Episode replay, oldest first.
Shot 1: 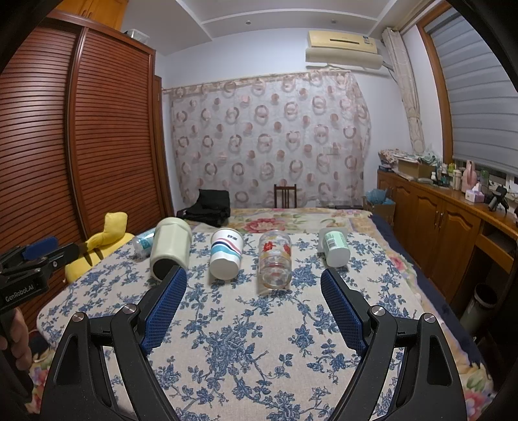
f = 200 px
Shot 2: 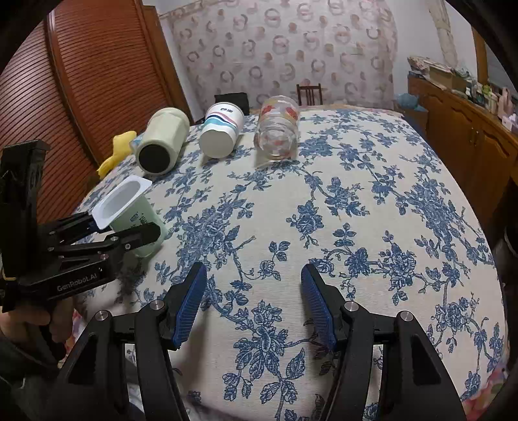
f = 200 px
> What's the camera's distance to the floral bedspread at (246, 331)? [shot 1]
22.8 cm from the camera.
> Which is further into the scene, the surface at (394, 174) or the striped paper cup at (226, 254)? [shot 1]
The more distant is the surface at (394, 174).
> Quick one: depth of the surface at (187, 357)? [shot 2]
The surface at (187, 357) sits about 10.1 cm away.
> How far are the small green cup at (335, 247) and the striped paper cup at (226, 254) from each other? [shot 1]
~19.2 cm
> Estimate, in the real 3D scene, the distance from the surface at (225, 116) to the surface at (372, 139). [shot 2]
22.2 cm
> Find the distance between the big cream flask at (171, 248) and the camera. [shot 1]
32.3 cm, roughly.
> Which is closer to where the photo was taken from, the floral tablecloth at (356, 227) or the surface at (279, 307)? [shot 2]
The surface at (279, 307).
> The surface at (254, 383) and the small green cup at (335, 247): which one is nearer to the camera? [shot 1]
That would be the surface at (254, 383).
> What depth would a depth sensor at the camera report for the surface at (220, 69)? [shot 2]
Depth: 169.1 cm.
